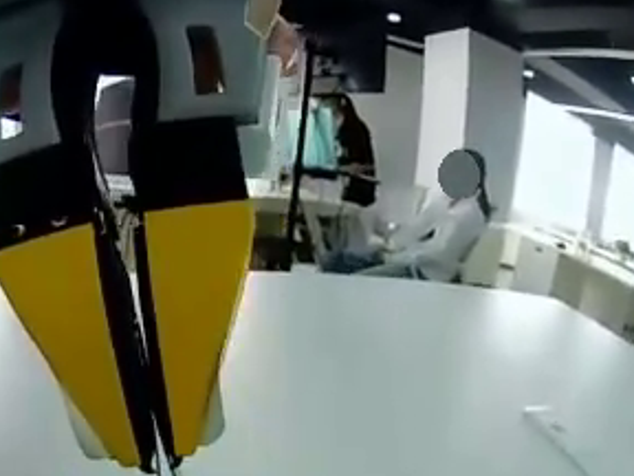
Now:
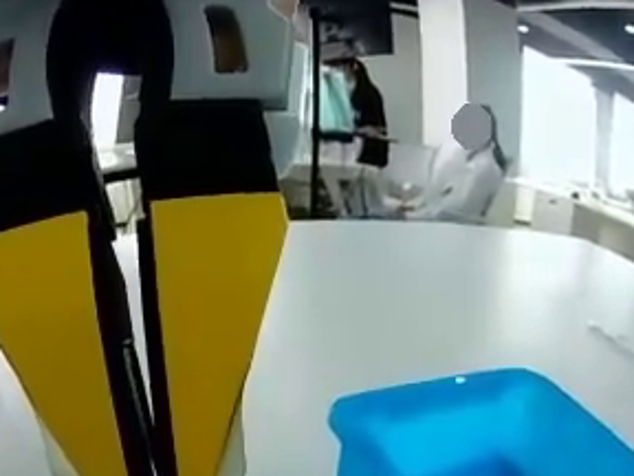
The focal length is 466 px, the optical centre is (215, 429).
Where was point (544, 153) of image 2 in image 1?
[536, 198]
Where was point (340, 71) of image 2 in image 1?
[328, 106]
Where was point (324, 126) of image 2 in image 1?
[307, 162]
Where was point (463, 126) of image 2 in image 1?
[450, 172]
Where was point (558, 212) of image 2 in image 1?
[542, 260]
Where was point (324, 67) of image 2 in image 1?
[313, 101]
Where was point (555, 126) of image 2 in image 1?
[550, 173]
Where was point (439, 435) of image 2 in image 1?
out of view
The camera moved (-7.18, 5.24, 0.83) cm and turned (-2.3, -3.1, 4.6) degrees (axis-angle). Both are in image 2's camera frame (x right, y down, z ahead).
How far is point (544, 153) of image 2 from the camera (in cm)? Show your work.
Match in image 1: (536, 198)
Lens distortion: too large to triangulate
Depth by eye ≈ 304.3 cm
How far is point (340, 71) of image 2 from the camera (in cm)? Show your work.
Match in image 1: (328, 106)
Lens distortion: too large to triangulate
Depth by eye ≈ 138.1 cm
